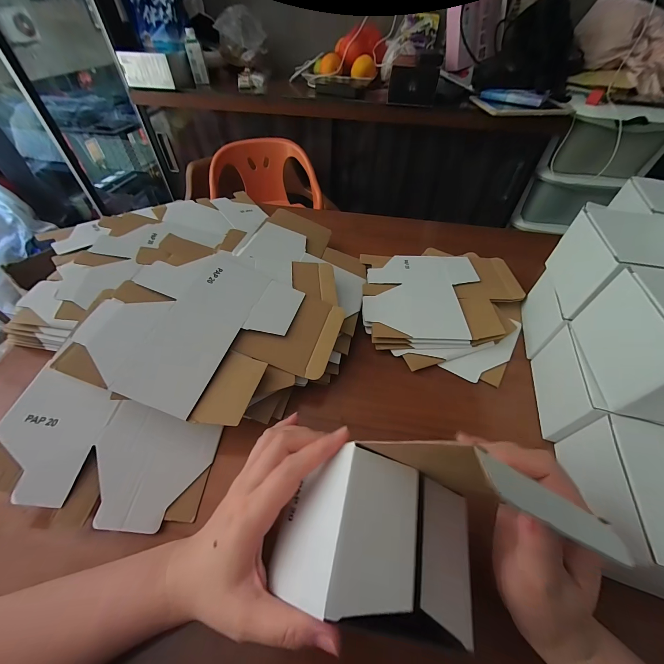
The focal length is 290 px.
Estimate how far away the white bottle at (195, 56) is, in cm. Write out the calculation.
Edges: (187, 27), (203, 85)
Real span: about 20.2 cm
Span in pixels = sqrt((203 - 187)^2 + (85 - 27)^2) = 60 px
Depth = focal length * real span / span in pixels = 290 * 20.2 / 60 = 97.6 cm
